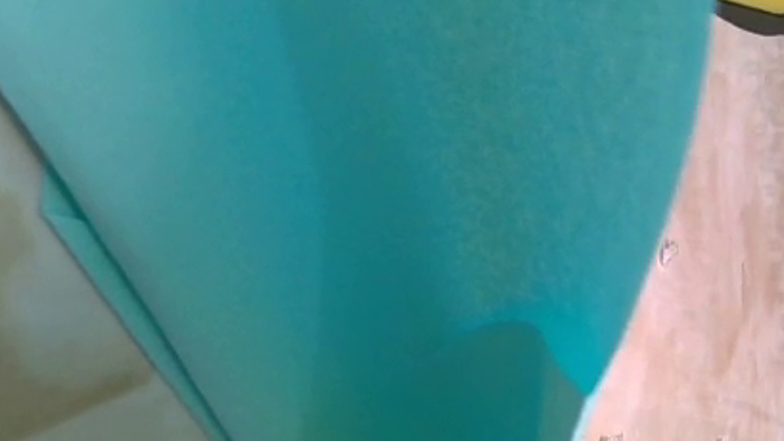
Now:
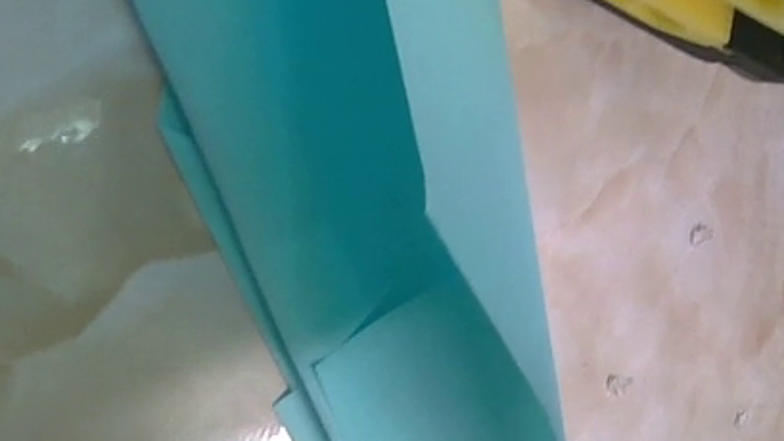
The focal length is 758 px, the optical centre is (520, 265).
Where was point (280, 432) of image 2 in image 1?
out of view
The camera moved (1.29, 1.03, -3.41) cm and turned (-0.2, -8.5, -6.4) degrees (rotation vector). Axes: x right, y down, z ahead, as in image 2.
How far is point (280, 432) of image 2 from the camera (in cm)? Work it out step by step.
Same point in image 1: out of view, so can't triangulate
Depth by eye ≈ 11.1 cm
